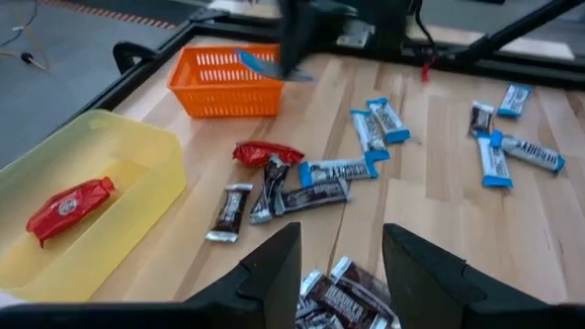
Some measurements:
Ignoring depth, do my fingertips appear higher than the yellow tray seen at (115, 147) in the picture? No
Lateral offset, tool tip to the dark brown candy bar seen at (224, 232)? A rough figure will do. Left 10 cm
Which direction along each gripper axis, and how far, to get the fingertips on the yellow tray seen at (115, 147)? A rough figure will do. Left 25 cm, down 4 cm and forward 27 cm
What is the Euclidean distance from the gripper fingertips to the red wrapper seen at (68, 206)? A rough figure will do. Approximately 34 cm
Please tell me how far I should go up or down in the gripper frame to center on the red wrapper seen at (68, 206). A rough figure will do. Down 8 cm
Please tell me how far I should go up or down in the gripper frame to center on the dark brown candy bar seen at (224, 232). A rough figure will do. Down 10 cm
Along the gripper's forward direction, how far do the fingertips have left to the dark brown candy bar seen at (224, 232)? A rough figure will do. Approximately 19 cm
